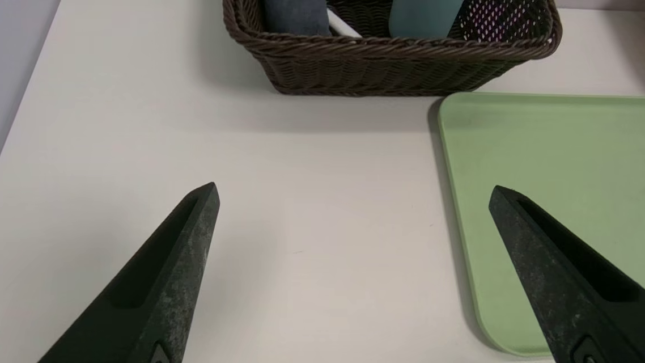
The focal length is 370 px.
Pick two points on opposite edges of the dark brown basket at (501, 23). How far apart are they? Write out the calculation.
Actual span ≈ 27.2 cm
Opposite edges: (245, 47), (556, 47)
Span in the image = 556 - 245 = 311 px
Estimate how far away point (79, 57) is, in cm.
39.5
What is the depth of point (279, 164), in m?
0.357
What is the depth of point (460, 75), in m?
0.361
